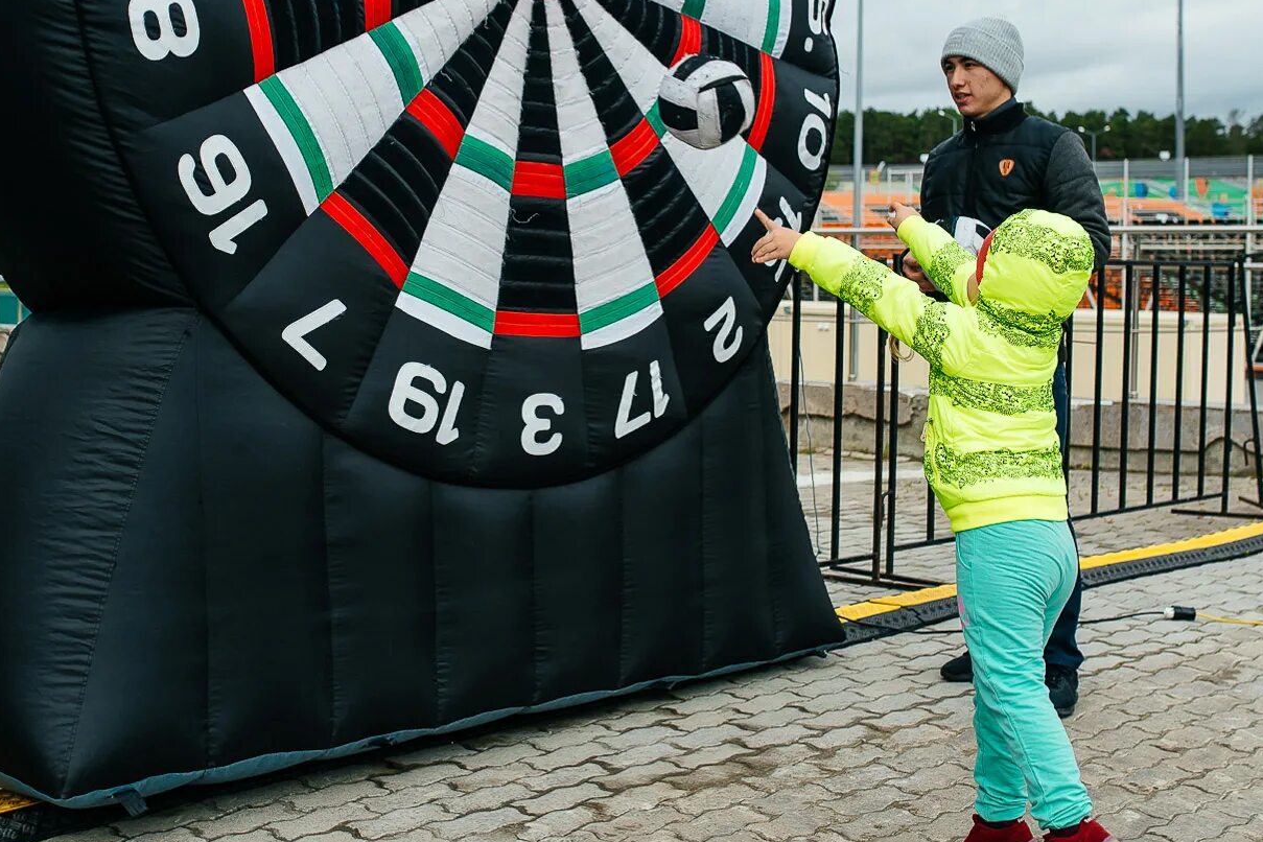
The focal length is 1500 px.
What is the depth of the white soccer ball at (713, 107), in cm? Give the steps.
Endpoints: (657, 102), (757, 102)
Physical span ~ 29.8 cm
Apparent span = 757 - 657 = 100 px
Distance from the camera = focal length * physical span / apparent span = 1500 * 29.8 / 100 = 447.0 cm
